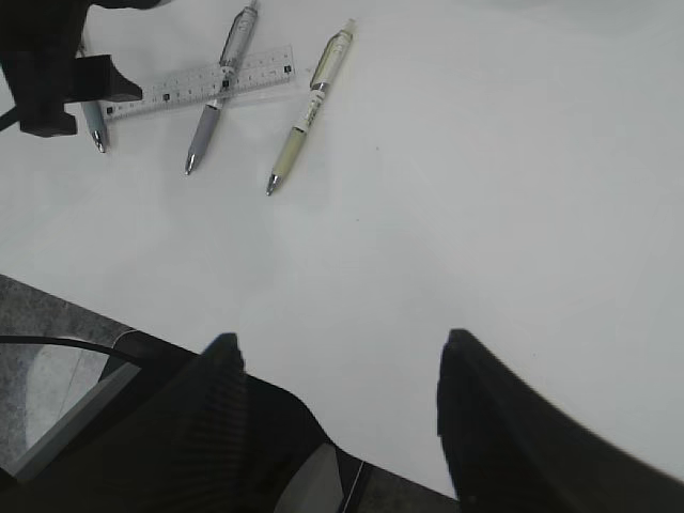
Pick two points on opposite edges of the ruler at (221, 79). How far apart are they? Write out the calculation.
Real size ≈ 15.7 cm
Edges: (103, 108), (293, 63)
Apparent size = sqrt((293 - 103)^2 + (108 - 63)^2) = 195 px
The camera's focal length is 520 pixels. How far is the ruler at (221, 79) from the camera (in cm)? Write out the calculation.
Depth = focal length * real size / apparent size = 520 * 15.7 / 195 = 41.9 cm
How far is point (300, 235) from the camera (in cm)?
39.5
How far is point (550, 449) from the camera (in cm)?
7.3
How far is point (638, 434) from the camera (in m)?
0.356
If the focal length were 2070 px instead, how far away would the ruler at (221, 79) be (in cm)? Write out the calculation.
Depth = focal length * real size / apparent size = 2070 * 15.7 / 195 = 166.7 cm
